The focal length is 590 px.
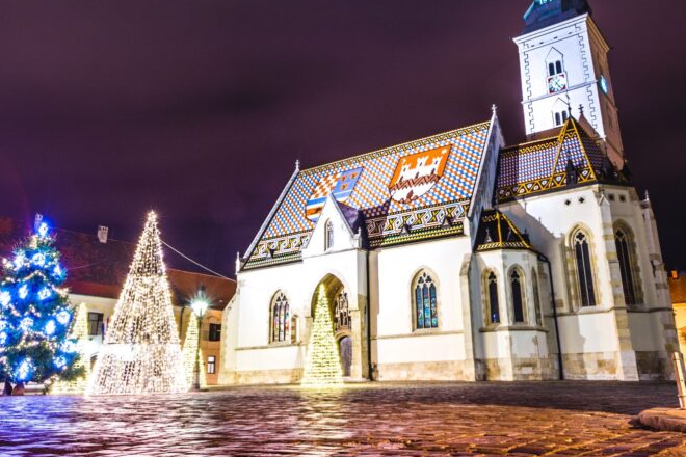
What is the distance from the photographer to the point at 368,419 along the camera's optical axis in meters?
9.27

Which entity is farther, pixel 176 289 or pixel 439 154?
pixel 176 289

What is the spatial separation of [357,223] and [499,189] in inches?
333

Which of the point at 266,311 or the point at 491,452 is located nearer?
the point at 491,452

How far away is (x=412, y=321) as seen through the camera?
31.7m

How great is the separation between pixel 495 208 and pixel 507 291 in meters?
5.75

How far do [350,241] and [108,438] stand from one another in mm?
27075

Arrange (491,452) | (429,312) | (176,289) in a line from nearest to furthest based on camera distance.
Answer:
(491,452) < (429,312) < (176,289)

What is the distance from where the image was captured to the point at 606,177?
1205 inches

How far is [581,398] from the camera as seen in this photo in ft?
47.2

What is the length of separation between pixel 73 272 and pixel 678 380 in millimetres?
39690

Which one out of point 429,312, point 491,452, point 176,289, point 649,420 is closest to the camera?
point 491,452

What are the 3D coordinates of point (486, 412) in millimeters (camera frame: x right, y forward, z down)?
(2411, 10170, 3067)

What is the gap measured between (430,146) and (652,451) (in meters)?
32.6

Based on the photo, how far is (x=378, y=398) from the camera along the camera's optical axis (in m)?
15.2

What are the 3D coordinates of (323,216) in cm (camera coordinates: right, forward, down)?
(-115, 3519, -77)

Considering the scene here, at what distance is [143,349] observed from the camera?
860 inches

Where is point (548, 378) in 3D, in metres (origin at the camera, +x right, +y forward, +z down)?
(9.66, 28.48, 7.00)

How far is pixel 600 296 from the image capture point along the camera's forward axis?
28.9 m

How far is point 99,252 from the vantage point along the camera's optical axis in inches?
1763

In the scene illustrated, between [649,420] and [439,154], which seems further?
[439,154]

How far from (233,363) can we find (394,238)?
13122 mm

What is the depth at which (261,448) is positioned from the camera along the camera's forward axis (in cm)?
603
